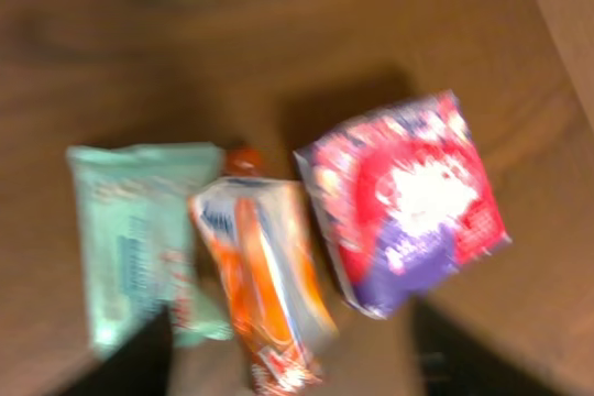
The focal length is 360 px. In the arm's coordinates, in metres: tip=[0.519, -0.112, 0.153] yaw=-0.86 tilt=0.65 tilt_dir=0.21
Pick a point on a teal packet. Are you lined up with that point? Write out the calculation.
Teal packet: pixel (136, 180)
Going straight down, the gripper lands at: (204, 276)
Error right in the image ≈ -0.044 m
Error up in the image ≈ 0.056 m
Image right, in the arm's axes = (cos(yaw), sin(yaw)) = (cos(-0.86), sin(-0.86)) = (0.652, -0.758)
Image up, in the arm's axes = (-sin(yaw), cos(yaw)) = (0.758, 0.652)
Move = error right · image right + error up · image up = -0.044 · (0.652, -0.758) + 0.056 · (0.758, 0.652) = (0.014, 0.070) m
Target = tip + move = (0.519, -0.112) + (0.014, 0.070) = (0.533, -0.042) m
Length of the move = √(0.014² + 0.070²) = 0.071 m
Lined up (within 0.02 m)? 0.071 ≥ 0.02, so no
